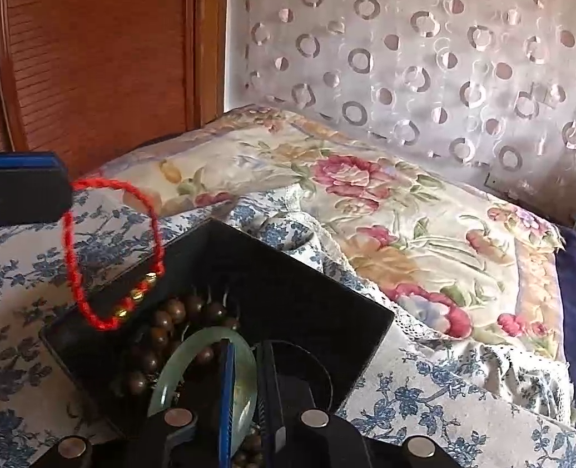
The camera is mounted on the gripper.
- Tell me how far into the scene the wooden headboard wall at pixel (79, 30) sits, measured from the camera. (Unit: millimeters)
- It's 700 millimeters away.
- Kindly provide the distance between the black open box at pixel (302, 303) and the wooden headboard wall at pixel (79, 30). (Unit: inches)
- About 38.7 inches, straight-line.
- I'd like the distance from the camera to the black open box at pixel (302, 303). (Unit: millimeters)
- Its depth is about 191 millimeters.
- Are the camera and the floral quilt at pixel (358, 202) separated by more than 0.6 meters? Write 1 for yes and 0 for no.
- 1
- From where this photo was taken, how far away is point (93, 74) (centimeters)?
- The camera is 81.2 centimeters from point (93, 74).
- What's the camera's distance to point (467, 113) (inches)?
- Roughly 63.3 inches.
